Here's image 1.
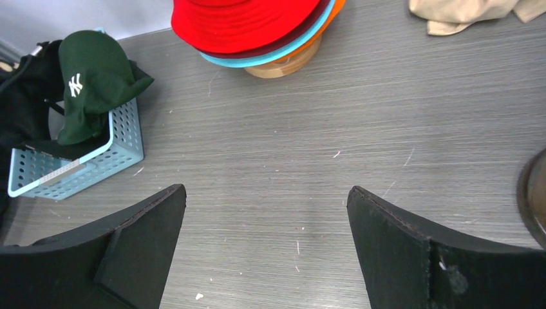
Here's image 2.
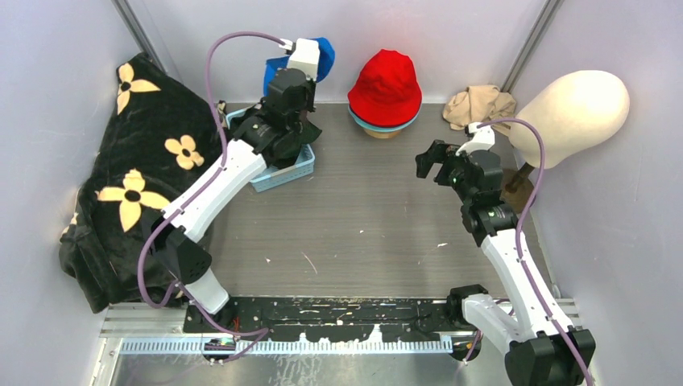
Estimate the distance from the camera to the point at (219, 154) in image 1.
45 cm

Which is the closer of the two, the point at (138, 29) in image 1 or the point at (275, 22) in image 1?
The point at (275, 22) in image 1

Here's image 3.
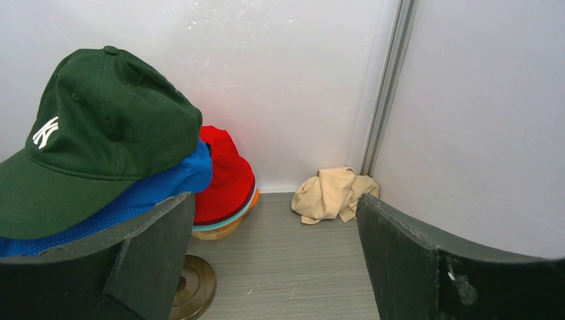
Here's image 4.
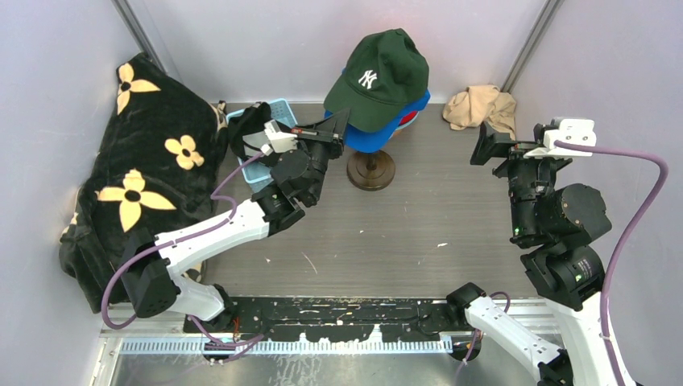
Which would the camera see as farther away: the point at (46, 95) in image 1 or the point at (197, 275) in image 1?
The point at (46, 95) in image 1

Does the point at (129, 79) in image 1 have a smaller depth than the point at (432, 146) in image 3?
Yes

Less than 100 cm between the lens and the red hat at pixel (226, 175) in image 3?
Yes

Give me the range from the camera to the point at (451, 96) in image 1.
37 cm

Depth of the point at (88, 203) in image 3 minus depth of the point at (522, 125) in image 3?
-6 cm

